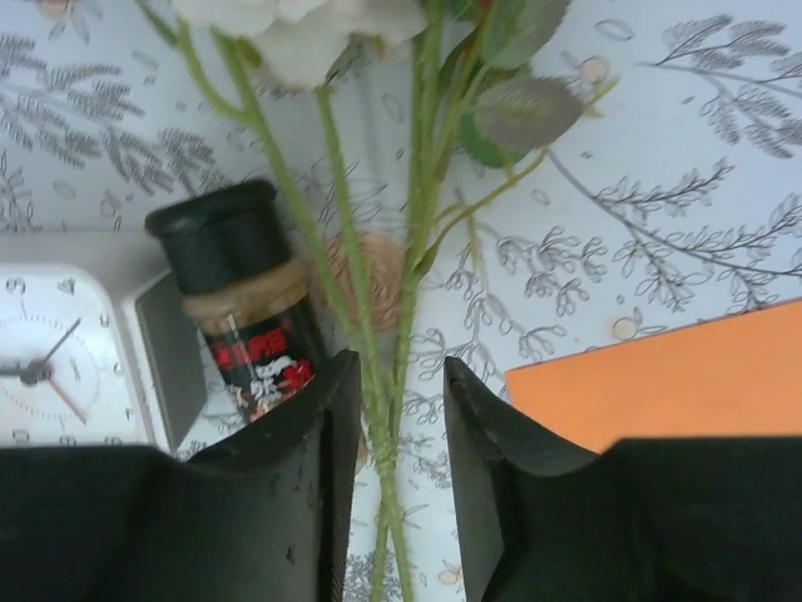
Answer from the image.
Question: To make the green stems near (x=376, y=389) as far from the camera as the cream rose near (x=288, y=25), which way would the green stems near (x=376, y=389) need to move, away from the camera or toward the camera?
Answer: Toward the camera.

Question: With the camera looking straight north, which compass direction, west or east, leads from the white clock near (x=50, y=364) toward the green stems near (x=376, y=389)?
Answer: East.

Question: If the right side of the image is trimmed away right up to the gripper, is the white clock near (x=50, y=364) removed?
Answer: No.

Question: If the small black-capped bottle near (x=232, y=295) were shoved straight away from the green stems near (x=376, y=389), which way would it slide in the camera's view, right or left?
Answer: Left.

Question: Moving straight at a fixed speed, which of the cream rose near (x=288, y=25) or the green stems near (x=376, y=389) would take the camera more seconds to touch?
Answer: The green stems.

